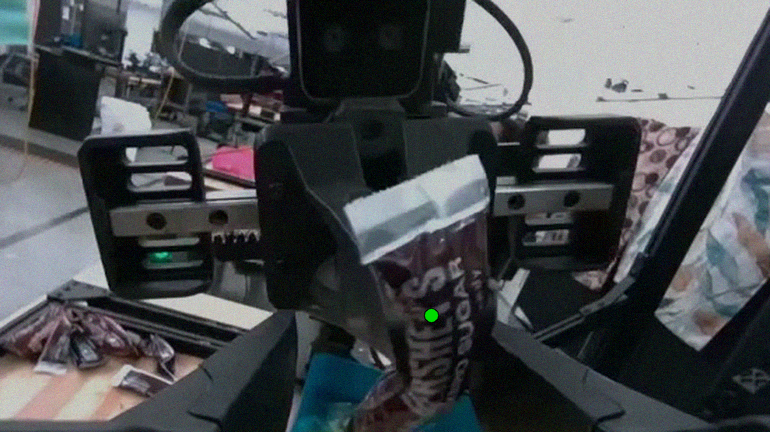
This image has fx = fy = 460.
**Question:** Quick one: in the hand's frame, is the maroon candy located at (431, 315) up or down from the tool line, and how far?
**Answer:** up by 1.9 cm

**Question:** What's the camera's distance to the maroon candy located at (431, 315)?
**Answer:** 7.8 cm

